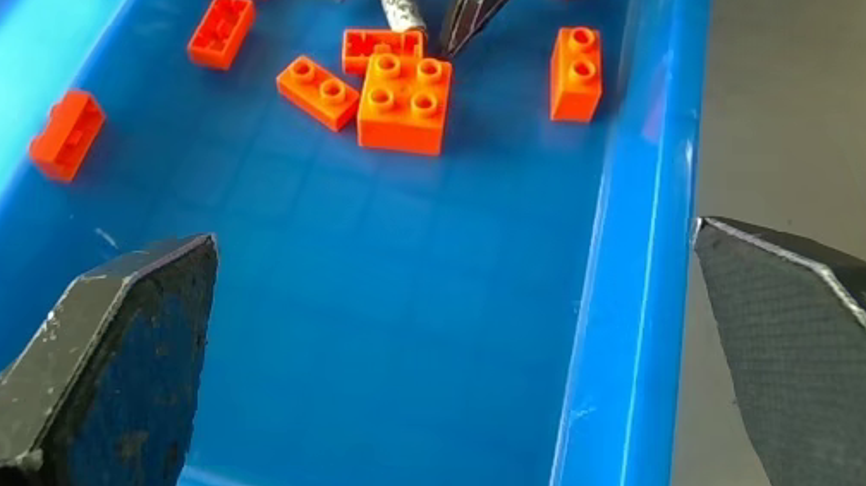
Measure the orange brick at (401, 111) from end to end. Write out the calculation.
Actual size: about 3.3 cm
Endpoints: (397, 149), (409, 57)
Size in the image = sqrt((409 - 397)^2 + (149 - 57)^2) = 93 px
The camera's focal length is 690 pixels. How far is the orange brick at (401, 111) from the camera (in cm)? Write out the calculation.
Distance from the camera = focal length * actual size / size in the image = 690 * 3.3 / 93 = 24.5 cm
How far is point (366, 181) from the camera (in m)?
0.24
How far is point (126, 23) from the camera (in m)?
0.28
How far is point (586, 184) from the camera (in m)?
0.24
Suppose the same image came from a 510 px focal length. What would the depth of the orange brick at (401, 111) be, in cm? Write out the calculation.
Distance from the camera = focal length * actual size / size in the image = 510 * 3.3 / 93 = 18.1 cm
